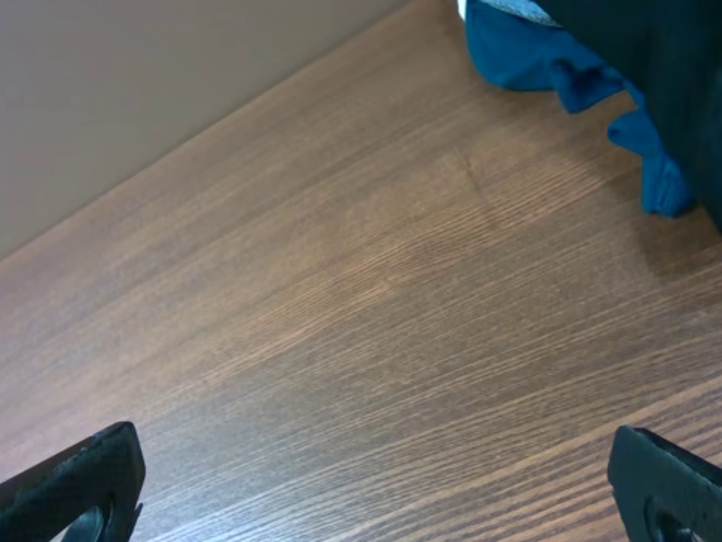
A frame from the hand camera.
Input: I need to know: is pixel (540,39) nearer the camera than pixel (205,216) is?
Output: yes
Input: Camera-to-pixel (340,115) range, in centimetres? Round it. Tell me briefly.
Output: Roughly 46 cm from the viewpoint.
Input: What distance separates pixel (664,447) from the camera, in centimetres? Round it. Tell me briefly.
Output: I'd say 8 cm.
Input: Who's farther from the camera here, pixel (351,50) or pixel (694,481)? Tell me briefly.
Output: My answer is pixel (351,50).
